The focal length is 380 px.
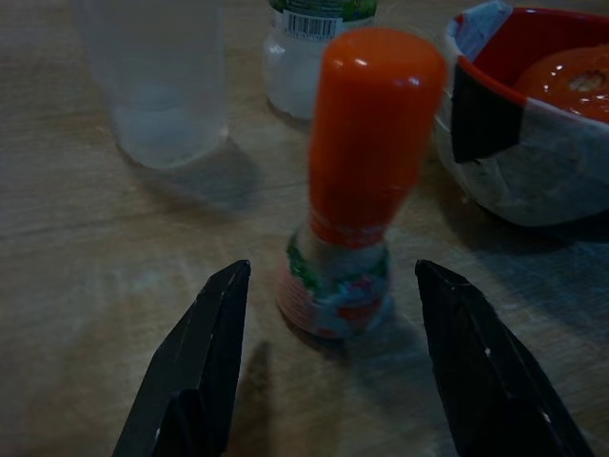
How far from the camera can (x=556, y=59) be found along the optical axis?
187mm

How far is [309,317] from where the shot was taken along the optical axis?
123mm

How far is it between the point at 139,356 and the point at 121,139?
4.26 inches

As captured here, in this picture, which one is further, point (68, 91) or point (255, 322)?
point (68, 91)

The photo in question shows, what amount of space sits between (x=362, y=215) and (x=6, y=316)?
0.428 feet

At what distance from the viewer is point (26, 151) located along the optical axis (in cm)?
19.2

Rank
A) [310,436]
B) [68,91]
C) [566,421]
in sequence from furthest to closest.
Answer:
1. [68,91]
2. [310,436]
3. [566,421]

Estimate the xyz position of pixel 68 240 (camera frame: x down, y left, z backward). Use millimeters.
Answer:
(4, 100, -158)

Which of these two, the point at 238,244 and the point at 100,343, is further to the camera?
the point at 238,244

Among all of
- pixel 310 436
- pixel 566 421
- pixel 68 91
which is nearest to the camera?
pixel 566 421

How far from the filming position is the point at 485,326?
0.254 feet

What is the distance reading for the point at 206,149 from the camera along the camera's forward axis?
0.661ft

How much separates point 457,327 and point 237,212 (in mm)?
119

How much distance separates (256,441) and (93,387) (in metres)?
0.054

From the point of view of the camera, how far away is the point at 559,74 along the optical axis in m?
0.181

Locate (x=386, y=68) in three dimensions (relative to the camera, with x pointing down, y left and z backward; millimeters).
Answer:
(-28, -13, -64)

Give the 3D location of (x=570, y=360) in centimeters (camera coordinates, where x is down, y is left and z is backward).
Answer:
(4.7, -9.7, -14.1)

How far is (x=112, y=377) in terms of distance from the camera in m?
0.122

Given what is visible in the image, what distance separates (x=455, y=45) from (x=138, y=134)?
143mm

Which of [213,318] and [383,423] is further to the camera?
[383,423]

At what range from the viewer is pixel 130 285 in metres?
0.146

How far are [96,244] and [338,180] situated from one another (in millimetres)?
124

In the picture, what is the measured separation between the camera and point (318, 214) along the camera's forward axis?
9.4 centimetres
